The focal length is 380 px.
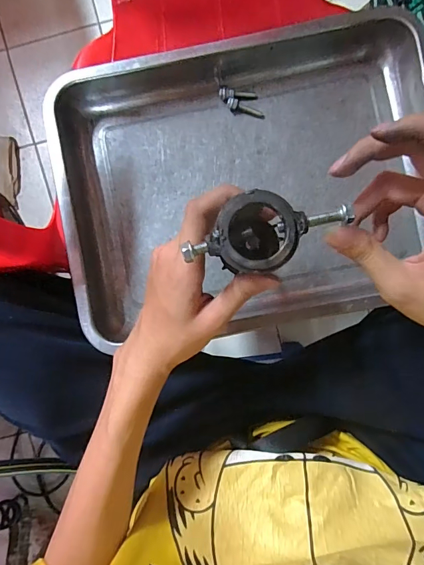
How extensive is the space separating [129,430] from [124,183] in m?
0.261

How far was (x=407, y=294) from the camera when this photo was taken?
0.750 ft

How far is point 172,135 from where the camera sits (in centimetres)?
42.7

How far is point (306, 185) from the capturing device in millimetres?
422

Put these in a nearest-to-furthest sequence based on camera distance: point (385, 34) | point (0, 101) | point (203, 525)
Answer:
point (203, 525) → point (385, 34) → point (0, 101)

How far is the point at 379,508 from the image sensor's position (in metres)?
0.366

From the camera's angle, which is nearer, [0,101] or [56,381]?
[56,381]

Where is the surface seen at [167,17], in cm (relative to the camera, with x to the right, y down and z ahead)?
(-5.1, -29.8, 42.9)

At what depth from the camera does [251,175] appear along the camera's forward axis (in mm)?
423

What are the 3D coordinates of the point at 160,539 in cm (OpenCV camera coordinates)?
(-4.6, 22.8, 33.9)

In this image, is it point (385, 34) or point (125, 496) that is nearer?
point (125, 496)

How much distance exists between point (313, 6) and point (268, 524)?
54.8 centimetres

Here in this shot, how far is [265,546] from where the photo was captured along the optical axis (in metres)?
0.343

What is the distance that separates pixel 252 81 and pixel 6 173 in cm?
63.3

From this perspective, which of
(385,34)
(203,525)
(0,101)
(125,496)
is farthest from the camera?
(0,101)

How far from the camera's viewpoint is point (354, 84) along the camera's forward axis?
0.425 metres

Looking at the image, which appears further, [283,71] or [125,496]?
[283,71]

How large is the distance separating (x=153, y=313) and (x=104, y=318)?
13.2 centimetres

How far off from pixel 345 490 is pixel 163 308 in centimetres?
27.0

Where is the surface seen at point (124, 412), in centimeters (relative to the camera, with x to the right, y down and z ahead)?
(-6.8, 10.1, 29.7)

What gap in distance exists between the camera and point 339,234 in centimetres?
22.2

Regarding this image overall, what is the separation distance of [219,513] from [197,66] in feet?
1.531

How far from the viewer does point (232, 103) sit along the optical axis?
0.420 meters
